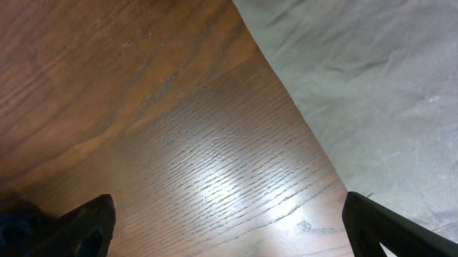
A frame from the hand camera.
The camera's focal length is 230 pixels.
Operator: Find the distance between the cloth seen at 361,53 and the camera. Reply in plain English.
Robot: Looks like 19.3 centimetres.
Operator: what's the side-to-side gap from the fingers to the cloth seen at 361,53
Reply in plain English.
Robot: Maybe 11.2 centimetres to the right.
Operator: For the tool to point directly at the cloth seen at 361,53, does it move up or down in the camera picture? Reply in plain English.
Robot: Nudge it up.
